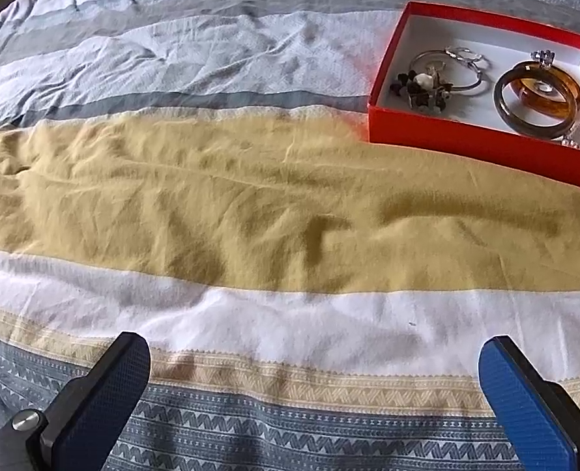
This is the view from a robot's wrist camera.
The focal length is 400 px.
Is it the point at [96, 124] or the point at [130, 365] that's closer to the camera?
point at [130, 365]
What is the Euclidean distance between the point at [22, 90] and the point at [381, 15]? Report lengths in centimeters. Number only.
48.8
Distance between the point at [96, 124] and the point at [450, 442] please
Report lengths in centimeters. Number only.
38.3
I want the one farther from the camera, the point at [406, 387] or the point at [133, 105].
point at [133, 105]
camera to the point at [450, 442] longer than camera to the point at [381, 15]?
No
